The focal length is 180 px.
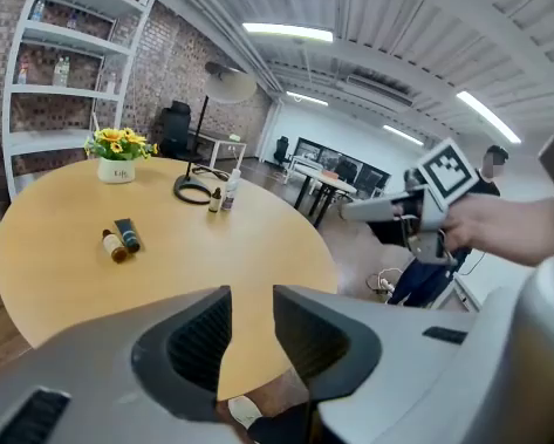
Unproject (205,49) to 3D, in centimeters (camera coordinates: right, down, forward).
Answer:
(-111.3, -289.9, 197.6)

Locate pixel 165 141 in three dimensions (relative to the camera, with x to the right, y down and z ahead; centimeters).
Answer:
(-145.5, -104.9, 188.1)

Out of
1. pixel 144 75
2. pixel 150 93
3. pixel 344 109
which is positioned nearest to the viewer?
pixel 144 75

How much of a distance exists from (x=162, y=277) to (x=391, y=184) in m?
6.61

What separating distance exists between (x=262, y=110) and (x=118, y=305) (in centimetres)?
638.8

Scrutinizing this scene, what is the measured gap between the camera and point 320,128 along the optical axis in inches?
208.31

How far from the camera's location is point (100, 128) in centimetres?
124.9

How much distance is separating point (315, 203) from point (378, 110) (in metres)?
3.81

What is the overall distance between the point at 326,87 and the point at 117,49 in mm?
4399

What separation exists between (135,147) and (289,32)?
2.44 m

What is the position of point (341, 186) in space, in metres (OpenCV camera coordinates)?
(0.899, -0.467, 2.394)

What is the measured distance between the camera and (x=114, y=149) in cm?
34.8

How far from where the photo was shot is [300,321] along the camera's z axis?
88mm

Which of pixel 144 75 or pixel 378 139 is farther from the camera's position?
pixel 378 139

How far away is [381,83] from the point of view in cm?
283.5

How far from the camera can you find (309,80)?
3553 mm

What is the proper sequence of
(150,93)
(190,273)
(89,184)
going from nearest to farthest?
(190,273) < (89,184) < (150,93)

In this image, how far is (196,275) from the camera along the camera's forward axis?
1.043 feet

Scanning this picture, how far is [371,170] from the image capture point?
5.55 meters

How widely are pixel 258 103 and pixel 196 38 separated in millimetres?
3232

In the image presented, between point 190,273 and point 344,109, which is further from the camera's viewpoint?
point 344,109

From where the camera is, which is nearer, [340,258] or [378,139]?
[340,258]

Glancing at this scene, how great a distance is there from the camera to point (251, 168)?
4825mm
